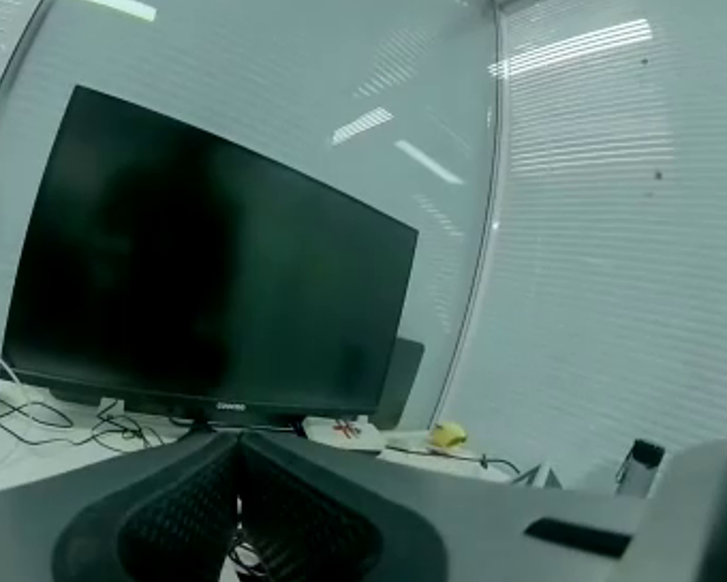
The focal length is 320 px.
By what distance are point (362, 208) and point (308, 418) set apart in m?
0.389

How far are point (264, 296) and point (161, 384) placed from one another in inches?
7.18

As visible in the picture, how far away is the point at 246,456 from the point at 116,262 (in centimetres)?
31.8

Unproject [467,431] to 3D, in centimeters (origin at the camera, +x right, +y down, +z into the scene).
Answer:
(33.7, 42.3, 101.5)

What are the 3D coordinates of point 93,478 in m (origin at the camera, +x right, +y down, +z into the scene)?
(-0.056, 0.044, 0.049)

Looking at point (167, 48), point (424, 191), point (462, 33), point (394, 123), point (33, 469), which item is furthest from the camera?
point (462, 33)

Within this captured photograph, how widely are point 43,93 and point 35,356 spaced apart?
0.425 meters

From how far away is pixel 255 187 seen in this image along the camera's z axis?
0.402m

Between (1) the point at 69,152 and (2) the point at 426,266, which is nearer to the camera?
(1) the point at 69,152

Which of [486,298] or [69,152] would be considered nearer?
[69,152]

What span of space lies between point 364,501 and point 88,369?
37.7 cm

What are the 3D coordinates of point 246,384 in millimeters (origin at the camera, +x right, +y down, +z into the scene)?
(-158, 135, 430)

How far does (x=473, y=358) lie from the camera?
1.058 meters

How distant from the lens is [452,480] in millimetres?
77

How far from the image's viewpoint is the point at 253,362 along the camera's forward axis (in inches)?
17.00

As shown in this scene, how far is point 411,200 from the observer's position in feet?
2.776

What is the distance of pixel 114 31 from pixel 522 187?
3.829ft

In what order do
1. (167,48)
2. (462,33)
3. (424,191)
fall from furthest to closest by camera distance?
1. (462,33)
2. (424,191)
3. (167,48)

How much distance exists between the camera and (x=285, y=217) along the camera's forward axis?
440 millimetres

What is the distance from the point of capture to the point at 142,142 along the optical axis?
29.1 cm

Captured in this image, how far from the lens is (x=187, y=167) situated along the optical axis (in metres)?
0.334

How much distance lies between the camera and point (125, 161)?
0.918 ft

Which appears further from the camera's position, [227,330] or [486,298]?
[486,298]
